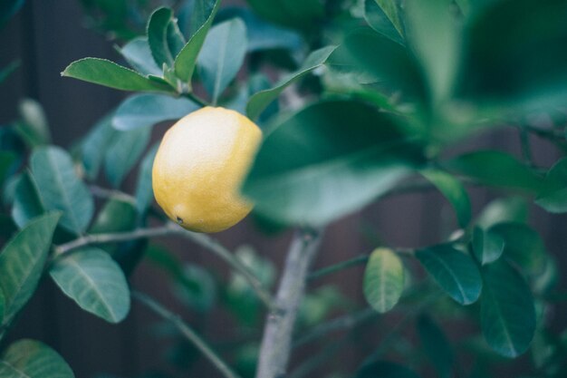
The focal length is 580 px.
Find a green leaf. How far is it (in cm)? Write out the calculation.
Pixel: (327, 162)
Endpoints: (245, 193), (403, 135)
Size in the image = sqrt((403 - 245)^2 + (193 - 135)^2) = 168 px
True size: about 7.1 cm
Distance from the camera = focal length * true size / size in the image = 580 * 7.1 / 168 = 24.5 cm
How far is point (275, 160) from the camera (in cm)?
24.2
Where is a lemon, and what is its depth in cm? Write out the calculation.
Pixel: (206, 169)
Endpoints: (187, 228), (223, 108)
Size in the image = sqrt((223 - 187)^2 + (228 - 108)^2) = 125 px
True size: about 7.2 cm
Distance from the camera = focal length * true size / size in the image = 580 * 7.2 / 125 = 33.4 cm
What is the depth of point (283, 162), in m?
0.243
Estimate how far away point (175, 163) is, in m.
0.327
